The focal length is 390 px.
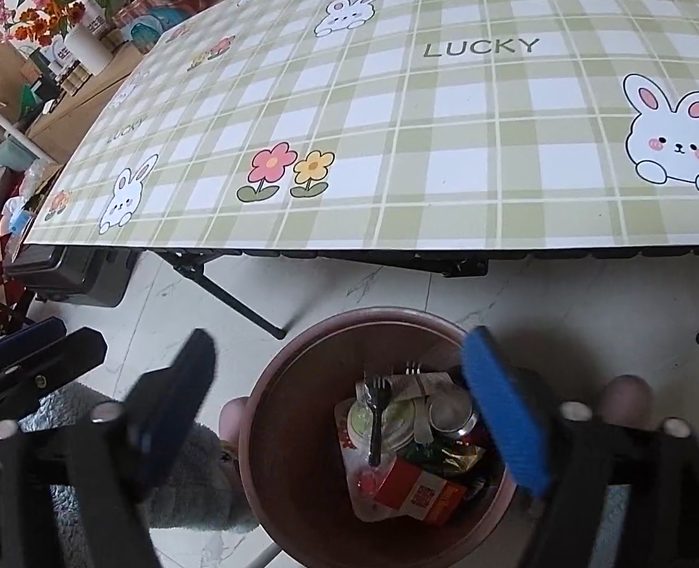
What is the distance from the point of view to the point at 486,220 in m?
0.189

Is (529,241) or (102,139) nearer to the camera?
(529,241)

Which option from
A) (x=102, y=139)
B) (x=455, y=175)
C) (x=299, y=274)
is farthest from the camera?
(x=299, y=274)

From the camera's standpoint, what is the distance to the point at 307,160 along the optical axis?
0.261m

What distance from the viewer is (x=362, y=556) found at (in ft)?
0.983

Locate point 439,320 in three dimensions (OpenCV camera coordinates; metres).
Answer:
(0.079, 0.033, 0.336)

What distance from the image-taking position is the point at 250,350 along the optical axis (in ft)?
2.714

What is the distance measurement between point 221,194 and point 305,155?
0.245 feet

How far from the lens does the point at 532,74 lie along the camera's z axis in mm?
215

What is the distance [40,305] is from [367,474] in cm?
171.7

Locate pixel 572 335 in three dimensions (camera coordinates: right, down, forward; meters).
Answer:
(0.377, 0.098, 0.580)

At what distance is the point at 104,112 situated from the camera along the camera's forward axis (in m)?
0.561

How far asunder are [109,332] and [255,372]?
615 millimetres

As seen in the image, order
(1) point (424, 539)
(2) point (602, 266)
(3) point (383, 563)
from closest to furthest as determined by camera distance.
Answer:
(3) point (383, 563) < (1) point (424, 539) < (2) point (602, 266)

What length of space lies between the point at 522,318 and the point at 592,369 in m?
0.159

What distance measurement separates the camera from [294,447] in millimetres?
415

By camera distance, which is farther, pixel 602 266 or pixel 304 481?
pixel 602 266

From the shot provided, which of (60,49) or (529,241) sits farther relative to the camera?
(60,49)

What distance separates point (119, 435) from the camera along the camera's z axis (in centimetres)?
7.2

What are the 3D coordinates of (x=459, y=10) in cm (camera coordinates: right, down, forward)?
(10.2, -24.3, 27.7)

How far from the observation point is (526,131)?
20.0cm

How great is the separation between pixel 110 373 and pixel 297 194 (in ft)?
3.475

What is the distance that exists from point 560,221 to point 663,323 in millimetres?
562
